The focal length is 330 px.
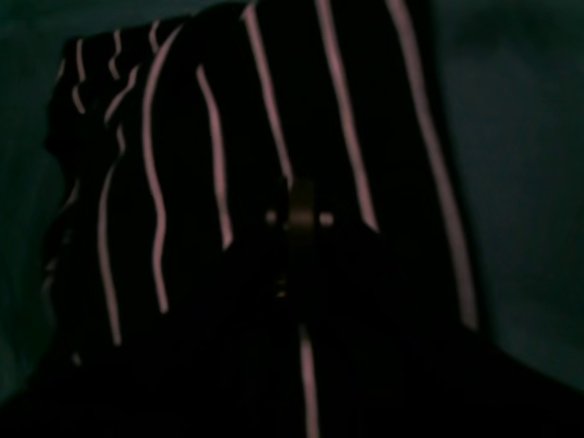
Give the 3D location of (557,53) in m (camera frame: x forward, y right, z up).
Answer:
(0.142, 0.119, 0.074)

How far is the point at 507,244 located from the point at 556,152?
45mm

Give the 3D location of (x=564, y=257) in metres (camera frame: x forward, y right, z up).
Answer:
(0.131, 0.113, -0.016)

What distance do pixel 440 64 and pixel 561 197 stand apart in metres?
0.082

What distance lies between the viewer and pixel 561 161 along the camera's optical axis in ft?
0.446

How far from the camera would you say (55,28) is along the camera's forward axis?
30.3 centimetres

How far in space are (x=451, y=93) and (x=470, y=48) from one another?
2.4cm

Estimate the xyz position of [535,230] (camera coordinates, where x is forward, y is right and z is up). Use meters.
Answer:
(0.136, 0.104, -0.005)

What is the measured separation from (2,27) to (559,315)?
506 mm

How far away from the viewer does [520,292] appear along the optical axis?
135 millimetres

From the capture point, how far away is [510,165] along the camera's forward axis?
142 millimetres

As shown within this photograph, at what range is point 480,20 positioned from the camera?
154 millimetres

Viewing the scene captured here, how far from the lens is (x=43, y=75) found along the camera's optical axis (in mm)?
304

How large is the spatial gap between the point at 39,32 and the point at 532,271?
0.422m

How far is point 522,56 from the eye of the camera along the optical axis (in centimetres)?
14.7

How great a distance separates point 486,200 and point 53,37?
1.218 feet

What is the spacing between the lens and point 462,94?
153mm

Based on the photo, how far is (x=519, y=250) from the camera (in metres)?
0.137
